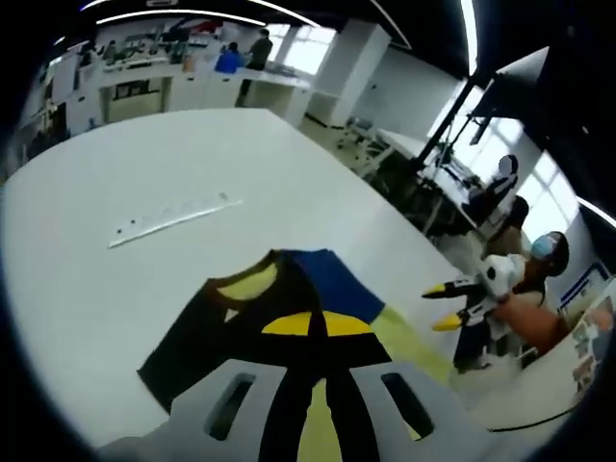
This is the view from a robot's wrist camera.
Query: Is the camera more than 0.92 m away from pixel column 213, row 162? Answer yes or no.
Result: no
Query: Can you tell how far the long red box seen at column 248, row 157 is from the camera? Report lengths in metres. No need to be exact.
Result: I can't tell, because I don't see any long red box.
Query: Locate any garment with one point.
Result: column 332, row 284
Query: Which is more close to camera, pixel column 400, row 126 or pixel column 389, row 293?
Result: pixel column 389, row 293
